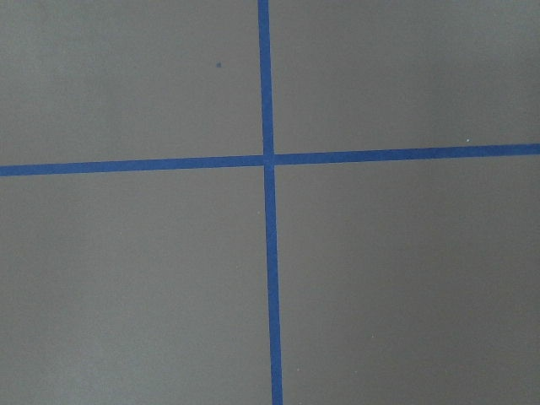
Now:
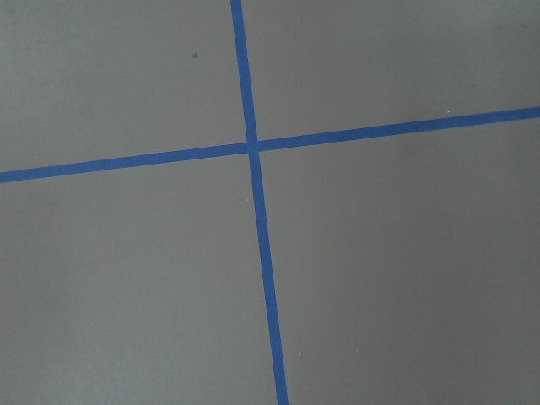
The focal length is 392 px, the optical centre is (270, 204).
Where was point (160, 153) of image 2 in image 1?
[177, 159]
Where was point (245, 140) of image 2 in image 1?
[261, 153]
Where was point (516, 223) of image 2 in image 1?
[527, 257]
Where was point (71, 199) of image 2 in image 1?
[85, 197]
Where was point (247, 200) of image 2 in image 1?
[259, 212]
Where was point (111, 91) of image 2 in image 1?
[134, 94]
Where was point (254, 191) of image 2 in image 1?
[266, 203]
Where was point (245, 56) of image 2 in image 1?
[269, 70]
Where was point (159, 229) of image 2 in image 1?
[170, 234]
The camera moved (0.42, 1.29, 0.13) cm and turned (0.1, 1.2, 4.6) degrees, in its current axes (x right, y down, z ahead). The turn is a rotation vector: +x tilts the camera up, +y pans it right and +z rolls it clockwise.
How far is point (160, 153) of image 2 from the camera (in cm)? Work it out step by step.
In image 1: (177, 159)
Lens distortion: small
Without the rotation = (177, 159) rotated by (-0.1, -1.2, -4.6) degrees = (165, 167)
Parallax in y = 167 − 153 = 14 px
Pixels from centre = 167 − 204 = -37 px
Depth = (focal length × move down − pixels from centre × move ahead) ÷ parallax = (392 × 1.29 − (-37) × 0.13) ÷ 14 = (505.68 − (-4.81)) ÷ 14 = 510.49 ÷ 14 = 36.5 cm
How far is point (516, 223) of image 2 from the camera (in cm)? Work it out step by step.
In image 1: (527, 257)
Lens distortion: small
Without the rotation = (527, 257) rotated by (-0.1, -1.2, -4.6) degrees = (519, 237)
Parallax in y = 237 − 223 = 14 px
Pixels from centre = 237 − 204 = 33 px
Depth = (focal length × move down − pixels from centre × move ahead) ÷ parallax = (392 × 1.29 − 33 × 0.13) ÷ 14 = (505.68 − 4.29) ÷ 14 = 501.39 ÷ 14 = 35.8 cm
